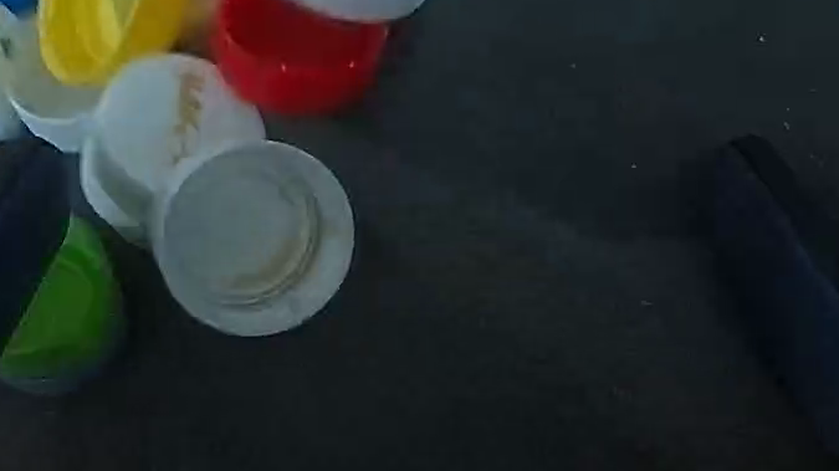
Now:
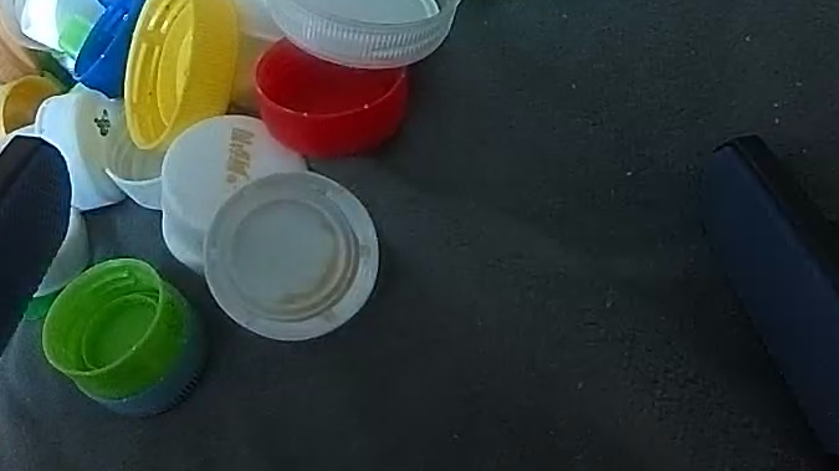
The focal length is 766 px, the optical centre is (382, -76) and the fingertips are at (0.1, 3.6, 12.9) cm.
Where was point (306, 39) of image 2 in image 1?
out of view
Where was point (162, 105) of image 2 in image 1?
[83, 31]
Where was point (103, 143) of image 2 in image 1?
[8, 67]
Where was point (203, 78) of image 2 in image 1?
[151, 10]
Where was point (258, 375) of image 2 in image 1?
[200, 359]
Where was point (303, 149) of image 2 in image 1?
[264, 104]
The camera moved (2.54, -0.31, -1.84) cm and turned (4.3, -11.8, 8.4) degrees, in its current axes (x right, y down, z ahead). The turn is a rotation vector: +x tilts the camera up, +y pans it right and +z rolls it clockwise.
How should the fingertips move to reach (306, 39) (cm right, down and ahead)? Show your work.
In image 1: out of view, so can't triangulate
Depth ≈ 14.6 cm
Right of the camera = (x − centre x) × depth / focal length = (306 − 382) × 14.6 / 766 = -1.4 cm
Down from the camera = (y − centre y) × depth / focal length = (39 − (-76)) × 14.6 / 766 = 2.2 cm
Offset = (right, down, depth) − fingertips = (-1.4, 2.2, 14.6) − (0.1, 3.6, 12.9) = (-1.5, -1.4, 1.7) cm
Between the fingers? no
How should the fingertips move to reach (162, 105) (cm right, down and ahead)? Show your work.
In image 1: (83, 31)
Lens distortion: large, but it has little effect on this depth
Corrected for the turn = (83, 31) rotated by (-4.3, 11.8, -8.4) degrees = (272, 113)
Disparity in x = 272 − 162 = 110 px
Pixels from centre = 272 − 382 = -110 px
Depth = (focal length × move right − pixels from centre × move ahead) / disparity = (766 × 2.54 − (-110) × (-1.84)) / 110 = (1945.64 − 202.4) / 110 = 1743.24 / 110 = 15.8 cm
Right of the camera ≈ -4.8 cm
Down from the camera ≈ 3.9 cm
Offset = (right, down, depth) − fingertips = (-4.8, 3.9, 15.8) − (0.1, 3.6, 12.9) = (-4.9, 0.3, 2.9) cm
Between the fingers? no
